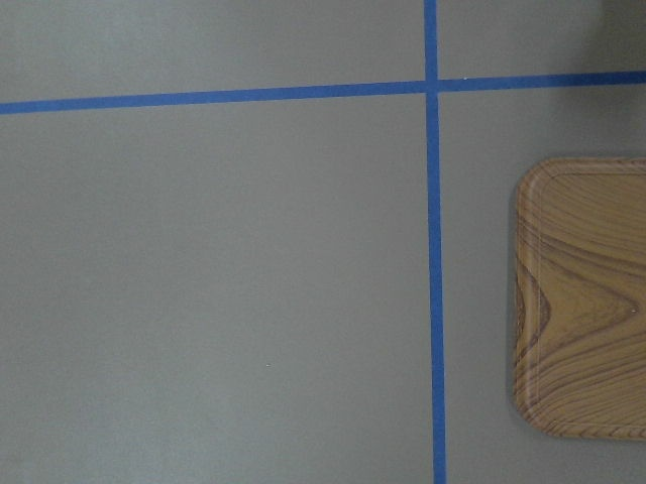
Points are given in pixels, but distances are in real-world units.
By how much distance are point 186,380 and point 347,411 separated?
5.56 inches

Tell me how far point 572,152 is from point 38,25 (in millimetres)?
467

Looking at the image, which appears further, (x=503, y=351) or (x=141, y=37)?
(x=141, y=37)

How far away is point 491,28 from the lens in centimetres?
37.6

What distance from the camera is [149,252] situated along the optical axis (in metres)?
0.406

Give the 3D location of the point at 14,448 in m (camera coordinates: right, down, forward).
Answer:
(-0.279, 0.185, 0.420)

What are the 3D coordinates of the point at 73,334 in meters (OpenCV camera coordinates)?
(-0.221, 0.080, 0.414)

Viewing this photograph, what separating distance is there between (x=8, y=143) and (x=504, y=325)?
1.495 feet

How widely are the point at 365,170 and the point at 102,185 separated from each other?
0.753 ft

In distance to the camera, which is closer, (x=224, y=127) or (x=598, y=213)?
(x=598, y=213)

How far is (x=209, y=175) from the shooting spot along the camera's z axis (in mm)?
400

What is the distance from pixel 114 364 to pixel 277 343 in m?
0.146

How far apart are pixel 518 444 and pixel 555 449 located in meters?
0.029

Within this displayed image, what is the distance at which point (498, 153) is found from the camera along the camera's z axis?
0.377 meters

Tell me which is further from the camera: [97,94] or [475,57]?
[97,94]

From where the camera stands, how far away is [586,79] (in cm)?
37.0

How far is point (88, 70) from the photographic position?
409 millimetres

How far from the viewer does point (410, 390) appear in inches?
15.23

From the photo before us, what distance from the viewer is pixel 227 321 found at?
0.401m

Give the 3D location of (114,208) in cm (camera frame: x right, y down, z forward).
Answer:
(-18.2, -3.1, 40.9)

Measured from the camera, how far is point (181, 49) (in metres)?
0.401
